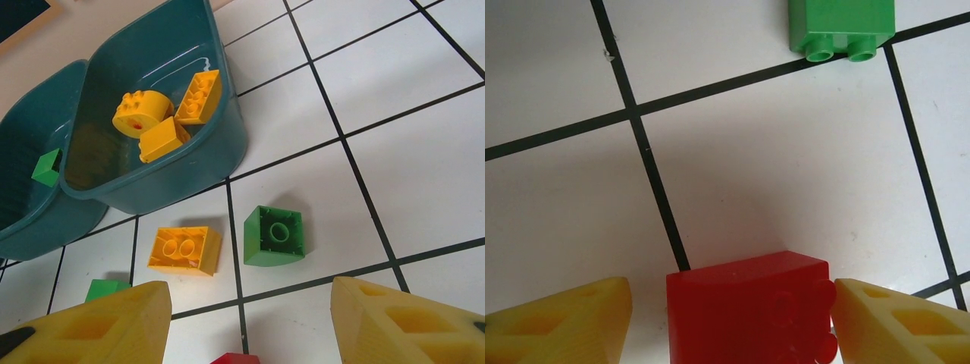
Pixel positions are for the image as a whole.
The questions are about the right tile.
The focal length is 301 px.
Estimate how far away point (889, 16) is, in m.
0.099
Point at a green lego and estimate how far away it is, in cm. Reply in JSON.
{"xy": [842, 26], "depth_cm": 9.7}
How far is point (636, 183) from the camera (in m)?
0.104
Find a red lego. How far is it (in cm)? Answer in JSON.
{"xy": [746, 312], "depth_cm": 7.9}
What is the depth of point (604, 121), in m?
0.102
